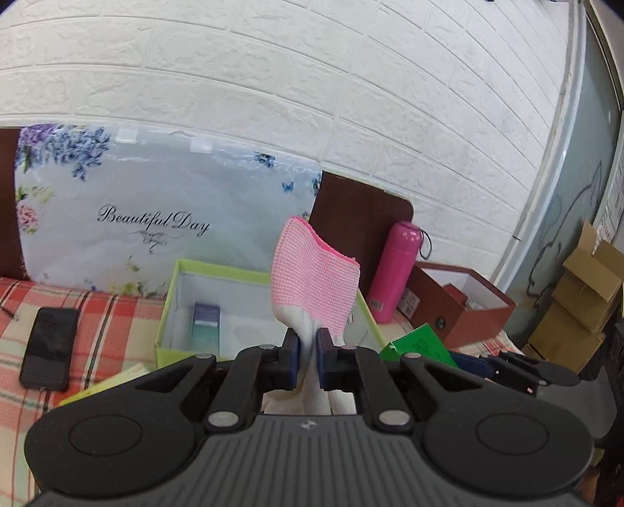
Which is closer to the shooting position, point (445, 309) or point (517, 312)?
point (445, 309)

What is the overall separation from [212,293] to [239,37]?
0.372m

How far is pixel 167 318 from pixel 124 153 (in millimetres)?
228

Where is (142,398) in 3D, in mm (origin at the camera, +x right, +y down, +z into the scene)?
(-43, 35, 61)

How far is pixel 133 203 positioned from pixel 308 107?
290 mm

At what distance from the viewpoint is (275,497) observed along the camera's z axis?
0.122ft

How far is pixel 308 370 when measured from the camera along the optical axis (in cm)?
12.7

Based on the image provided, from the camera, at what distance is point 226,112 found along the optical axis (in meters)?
0.355

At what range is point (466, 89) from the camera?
1.470ft

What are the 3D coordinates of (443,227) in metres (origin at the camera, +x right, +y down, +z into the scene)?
(0.311, -0.084, 0.613)

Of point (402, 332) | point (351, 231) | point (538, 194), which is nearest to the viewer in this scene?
point (351, 231)

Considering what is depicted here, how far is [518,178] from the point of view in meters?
0.633

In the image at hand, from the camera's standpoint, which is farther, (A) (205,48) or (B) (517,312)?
(B) (517,312)

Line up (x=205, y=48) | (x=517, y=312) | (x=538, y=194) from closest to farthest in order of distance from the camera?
1. (x=205, y=48)
2. (x=538, y=194)
3. (x=517, y=312)

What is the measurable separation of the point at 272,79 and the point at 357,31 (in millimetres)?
165

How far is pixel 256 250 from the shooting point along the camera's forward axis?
454 mm

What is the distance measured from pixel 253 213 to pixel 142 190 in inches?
6.62

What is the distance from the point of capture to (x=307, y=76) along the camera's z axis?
36.2cm

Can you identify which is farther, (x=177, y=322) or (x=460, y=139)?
(x=460, y=139)

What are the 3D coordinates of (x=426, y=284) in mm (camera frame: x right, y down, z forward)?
(239, 41, 553)

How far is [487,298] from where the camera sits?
0.666 metres

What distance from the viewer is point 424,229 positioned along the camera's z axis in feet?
1.950

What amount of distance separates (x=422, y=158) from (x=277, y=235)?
1.024 ft
